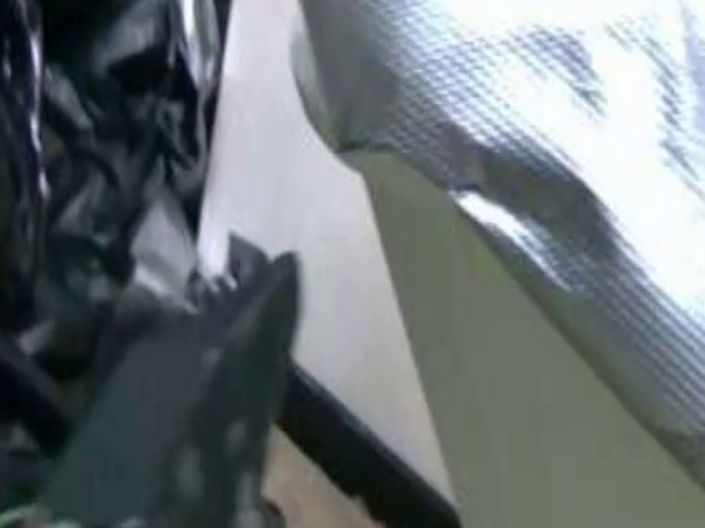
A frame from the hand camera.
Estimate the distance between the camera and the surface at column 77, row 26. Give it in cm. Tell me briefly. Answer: 80 cm, roughly.
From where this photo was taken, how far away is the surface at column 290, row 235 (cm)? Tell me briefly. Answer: Depth: 81 cm.
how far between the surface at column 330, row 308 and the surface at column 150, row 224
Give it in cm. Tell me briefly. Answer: 17 cm or so.
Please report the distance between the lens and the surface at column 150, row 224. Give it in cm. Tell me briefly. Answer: Depth: 81 cm.
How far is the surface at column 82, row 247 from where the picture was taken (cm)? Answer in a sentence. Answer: The surface at column 82, row 247 sits about 77 cm away.
